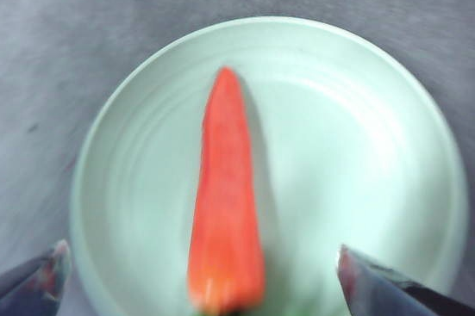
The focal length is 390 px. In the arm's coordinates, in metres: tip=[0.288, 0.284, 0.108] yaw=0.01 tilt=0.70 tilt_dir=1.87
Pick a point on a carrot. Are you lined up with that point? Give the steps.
Carrot: at (225, 207)
Where the gripper would land if lowered vertically: (229, 266)
Error right in the image ≈ -0.002 m
Error up in the image ≈ 0.029 m
Image right, in the arm's axes = (cos(yaw), sin(yaw)) = (cos(0.01), sin(0.01)) = (1.000, 0.010)
Image up, in the arm's axes = (-sin(yaw), cos(yaw)) = (-0.010, 1.000)
Move = error right * image right + error up * image up = -0.002 * (1.000, 0.010) + 0.029 * (-0.010, 1.000) = (-0.002, 0.029) m
New position = tip + move = (0.288, 0.284) + (-0.002, 0.029) = (0.286, 0.313) m
Distance to move = sqrt((-0.002)^2 + 0.029^2) = 0.029 m
Lined up (within 0.02 m)? 0.029 >= 0.02, so no
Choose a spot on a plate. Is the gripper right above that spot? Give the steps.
Plate: at (354, 147)
Where the gripper would land if lowered vertically: (229, 266)
Error right in the image ≈ 0.065 m
Error up in the image ≈ 0.065 m
Image right, in the arm's axes = (cos(yaw), sin(yaw)) = (cos(0.01), sin(0.01)) = (1.000, 0.010)
Image up, in the arm's axes = (-sin(yaw), cos(yaw)) = (-0.010, 1.000)
Move = error right * image right + error up * image up = 0.065 * (1.000, 0.010) + 0.065 * (-0.010, 1.000) = (0.064, 0.066) m
New position = tip + move = (0.288, 0.284) + (0.064, 0.066) = (0.352, 0.350) m
Distance to move = sqrt(0.064^2 + 0.066^2) = 0.092 m
Lined up (within 0.02 m)? 0.092 >= 0.02, so no
